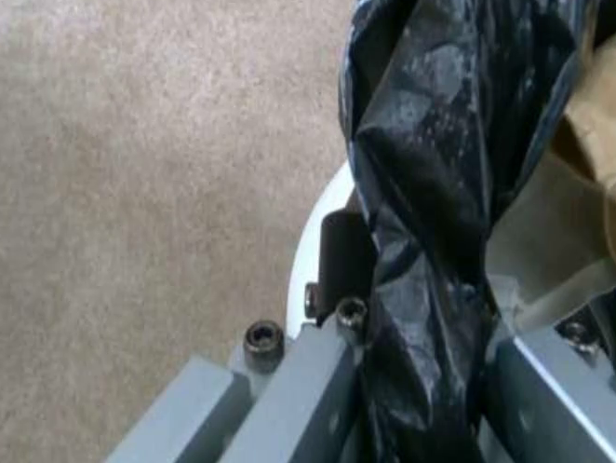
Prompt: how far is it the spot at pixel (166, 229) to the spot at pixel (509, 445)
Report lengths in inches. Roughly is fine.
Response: Roughly 17 inches in a straight line.

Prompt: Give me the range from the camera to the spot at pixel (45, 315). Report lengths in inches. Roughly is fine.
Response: 17 inches, roughly.

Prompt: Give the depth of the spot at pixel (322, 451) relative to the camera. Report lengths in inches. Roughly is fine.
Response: Close to 3 inches.

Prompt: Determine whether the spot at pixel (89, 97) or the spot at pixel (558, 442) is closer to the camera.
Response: Going with the spot at pixel (558, 442).

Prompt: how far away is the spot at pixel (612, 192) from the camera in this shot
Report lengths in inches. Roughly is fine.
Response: Looks like 5 inches.

